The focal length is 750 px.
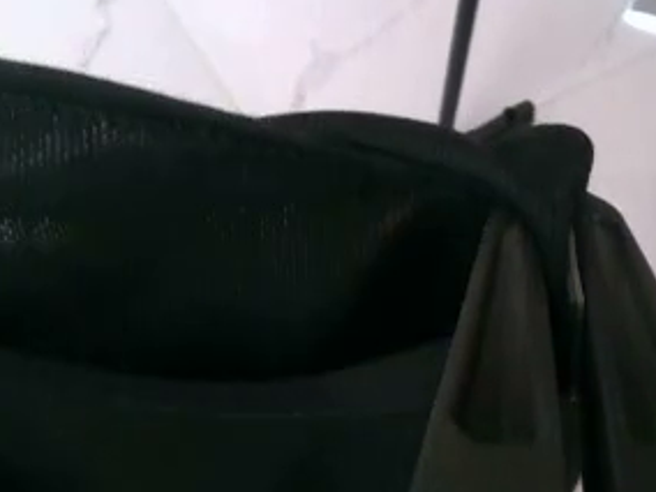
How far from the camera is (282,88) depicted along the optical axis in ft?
4.203

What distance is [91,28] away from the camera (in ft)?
4.417

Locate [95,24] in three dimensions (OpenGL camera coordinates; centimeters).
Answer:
(-38.0, 37.4, -134.9)

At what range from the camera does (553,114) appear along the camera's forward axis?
124.7 cm

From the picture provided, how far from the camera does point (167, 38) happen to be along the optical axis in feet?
4.378

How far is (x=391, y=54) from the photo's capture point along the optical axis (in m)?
1.315

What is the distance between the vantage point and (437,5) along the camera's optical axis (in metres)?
1.365

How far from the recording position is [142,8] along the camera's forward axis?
1.365 meters

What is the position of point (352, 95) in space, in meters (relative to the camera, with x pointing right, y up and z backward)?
(0.043, 0.253, -1.271)

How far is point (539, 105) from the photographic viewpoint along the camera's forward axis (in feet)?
4.141

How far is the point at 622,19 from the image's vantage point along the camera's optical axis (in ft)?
4.423
